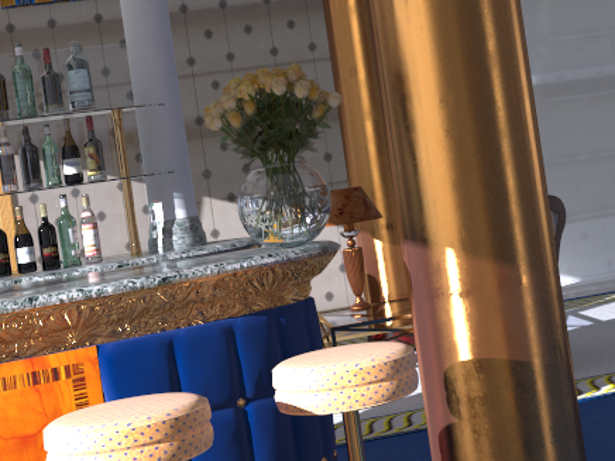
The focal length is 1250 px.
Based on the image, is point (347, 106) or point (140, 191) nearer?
point (140, 191)

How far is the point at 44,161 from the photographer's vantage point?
4679 mm

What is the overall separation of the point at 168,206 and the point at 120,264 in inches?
15.6

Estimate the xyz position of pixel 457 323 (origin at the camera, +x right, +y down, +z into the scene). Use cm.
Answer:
(47, 29, 388)

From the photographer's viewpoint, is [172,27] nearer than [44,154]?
No

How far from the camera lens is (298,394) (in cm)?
331

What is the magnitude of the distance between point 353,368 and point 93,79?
2.07m

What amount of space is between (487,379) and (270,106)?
1071 millimetres

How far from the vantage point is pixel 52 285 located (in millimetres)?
3739

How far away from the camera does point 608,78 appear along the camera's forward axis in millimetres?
10183

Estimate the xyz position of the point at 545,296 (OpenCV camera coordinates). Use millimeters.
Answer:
(745, 210, 3899)

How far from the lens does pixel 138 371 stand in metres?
3.56

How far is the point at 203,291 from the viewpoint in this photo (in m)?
3.60

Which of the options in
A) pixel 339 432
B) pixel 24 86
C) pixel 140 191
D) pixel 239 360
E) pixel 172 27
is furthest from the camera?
pixel 172 27

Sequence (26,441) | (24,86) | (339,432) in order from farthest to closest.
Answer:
1. (339,432)
2. (24,86)
3. (26,441)

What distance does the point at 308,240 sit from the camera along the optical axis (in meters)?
3.85

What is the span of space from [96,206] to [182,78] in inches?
208

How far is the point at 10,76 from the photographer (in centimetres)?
477

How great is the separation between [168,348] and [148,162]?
146 cm

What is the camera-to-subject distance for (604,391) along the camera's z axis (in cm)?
614

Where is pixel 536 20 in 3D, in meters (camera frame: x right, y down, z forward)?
(1.88, -1.73, 10.11)

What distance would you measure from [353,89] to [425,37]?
15.0 feet

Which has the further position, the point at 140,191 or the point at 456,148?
the point at 140,191
